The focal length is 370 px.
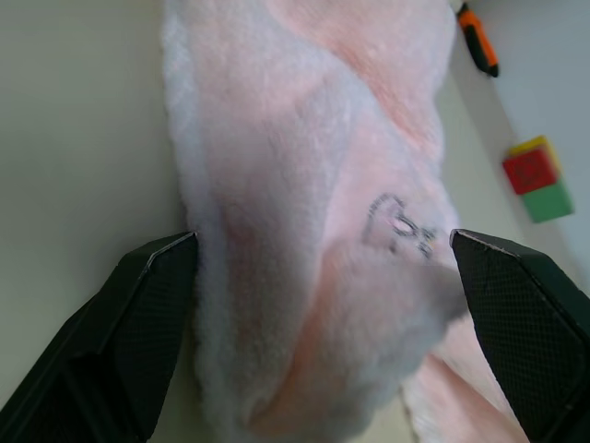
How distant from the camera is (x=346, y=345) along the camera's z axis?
3.26 inches

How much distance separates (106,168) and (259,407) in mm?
67

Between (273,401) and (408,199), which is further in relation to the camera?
(408,199)

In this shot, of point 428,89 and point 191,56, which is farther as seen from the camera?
point 428,89

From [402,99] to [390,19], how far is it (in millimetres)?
30

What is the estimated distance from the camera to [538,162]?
385mm

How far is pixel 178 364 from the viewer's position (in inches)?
3.32

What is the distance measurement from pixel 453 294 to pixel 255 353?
0.052m

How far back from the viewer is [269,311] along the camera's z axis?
8.6cm

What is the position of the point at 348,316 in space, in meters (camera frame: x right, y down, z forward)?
(0.014, 0.022, 0.086)

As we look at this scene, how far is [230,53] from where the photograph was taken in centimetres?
10.3

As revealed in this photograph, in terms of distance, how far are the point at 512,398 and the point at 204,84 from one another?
10.6 cm

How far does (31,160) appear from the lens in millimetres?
78

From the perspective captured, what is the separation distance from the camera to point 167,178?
9.4cm

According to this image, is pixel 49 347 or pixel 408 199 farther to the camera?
pixel 408 199

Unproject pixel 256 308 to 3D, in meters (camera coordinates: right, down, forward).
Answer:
(-0.008, 0.021, 0.087)

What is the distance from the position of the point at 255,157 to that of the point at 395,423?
3.94 inches

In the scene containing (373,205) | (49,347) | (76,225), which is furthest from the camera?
(373,205)

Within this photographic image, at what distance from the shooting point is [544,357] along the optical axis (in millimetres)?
64

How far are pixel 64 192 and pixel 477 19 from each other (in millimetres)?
586

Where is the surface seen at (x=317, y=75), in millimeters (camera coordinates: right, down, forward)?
(8, -43, 105)

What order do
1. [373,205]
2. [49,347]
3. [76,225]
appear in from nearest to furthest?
[49,347], [76,225], [373,205]

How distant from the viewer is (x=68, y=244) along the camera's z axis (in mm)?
78
